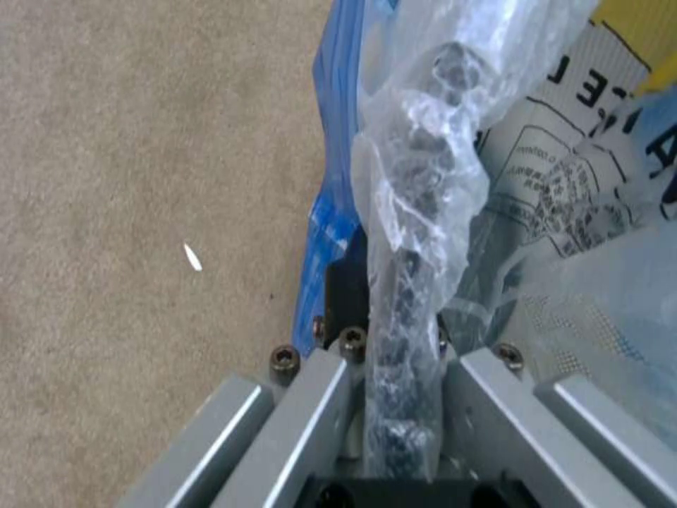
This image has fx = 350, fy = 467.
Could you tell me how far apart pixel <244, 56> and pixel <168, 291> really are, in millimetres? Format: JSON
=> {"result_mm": 239}
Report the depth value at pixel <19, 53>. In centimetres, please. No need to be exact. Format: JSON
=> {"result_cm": 39}
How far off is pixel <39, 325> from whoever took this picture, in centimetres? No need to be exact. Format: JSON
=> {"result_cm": 37}
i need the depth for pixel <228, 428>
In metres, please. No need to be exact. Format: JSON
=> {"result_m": 0.07}
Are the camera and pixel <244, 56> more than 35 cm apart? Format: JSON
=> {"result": true}
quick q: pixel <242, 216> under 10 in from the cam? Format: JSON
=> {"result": false}
